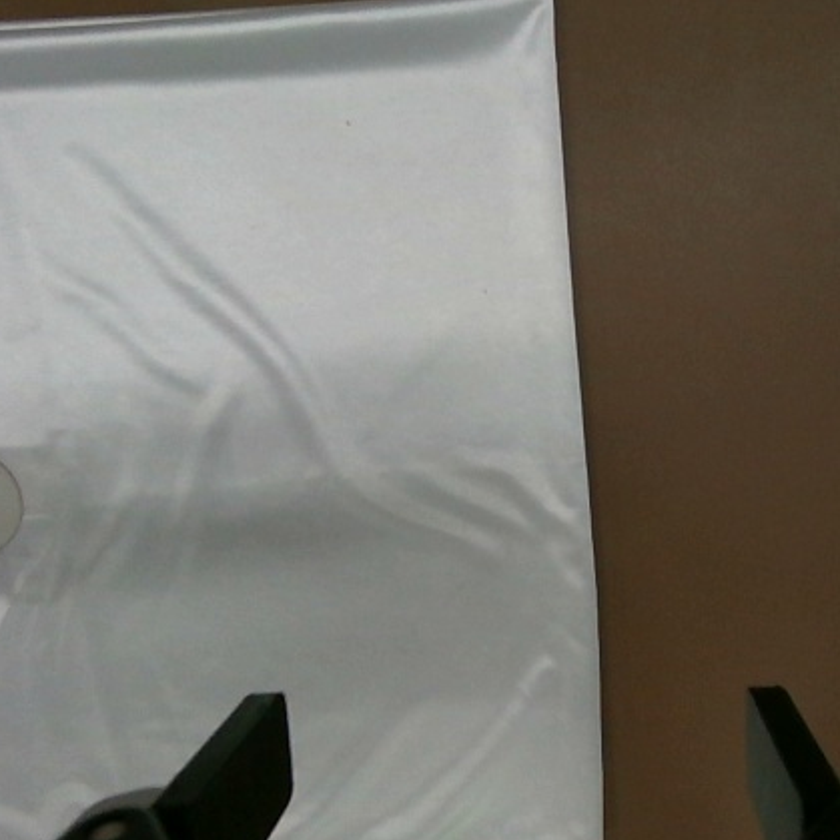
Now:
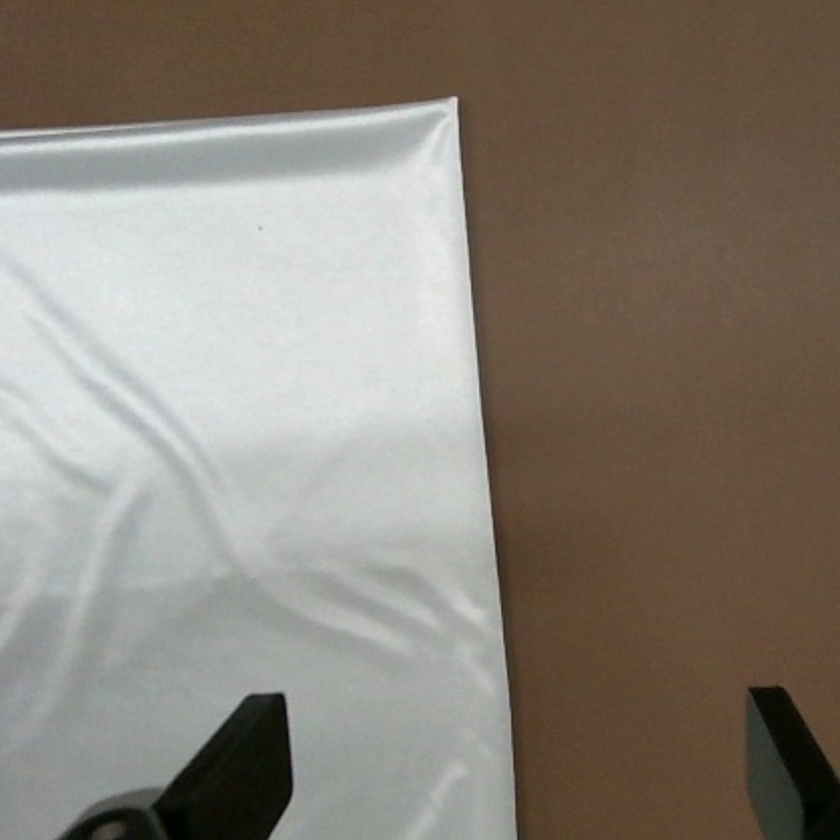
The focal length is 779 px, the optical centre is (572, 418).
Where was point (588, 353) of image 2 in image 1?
[681, 254]
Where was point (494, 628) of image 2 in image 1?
[583, 527]
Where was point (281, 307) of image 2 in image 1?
[371, 206]
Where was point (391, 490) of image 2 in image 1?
[483, 391]
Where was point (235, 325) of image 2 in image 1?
[324, 225]
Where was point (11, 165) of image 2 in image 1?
[89, 56]
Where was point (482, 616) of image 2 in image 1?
[571, 515]
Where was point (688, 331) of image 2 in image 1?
[783, 232]
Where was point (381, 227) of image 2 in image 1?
[473, 122]
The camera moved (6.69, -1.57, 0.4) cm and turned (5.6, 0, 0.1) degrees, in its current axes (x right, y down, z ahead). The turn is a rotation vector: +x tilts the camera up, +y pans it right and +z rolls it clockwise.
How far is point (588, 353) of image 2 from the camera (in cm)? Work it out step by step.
In image 1: (681, 254)
Lens distortion: small
With the camera's turn undone = (681, 254) rotated by (-5.6, 0, -0.1) degrees = (679, 332)
Parallax in x = 679 − 588 = 91 px
Pixels from centre = 679 − 572 = 107 px
Depth = (focal length × move right − pixels from centre × move ahead) / parallax = (779 × 6.69 − 107 × 0.4) / 91 = (5211.51 − 42.8) / 91 = 5168.71 / 91 = 56.8 cm
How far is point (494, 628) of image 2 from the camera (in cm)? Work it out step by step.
In image 1: (583, 527)
Lens distortion: small
With the camera's turn undone = (583, 527) rotated by (-5.6, 0, -0.1) degrees = (583, 606)
Parallax in x = 583 − 494 = 89 px
Pixels from centre = 583 − 572 = 11 px
Depth = (focal length × move right − pixels from centre × move ahead) / parallax = (779 × 6.69 − 11 × 0.4) / 89 = (5211.51 − 4.4) / 89 = 5207.11 / 89 = 58.5 cm
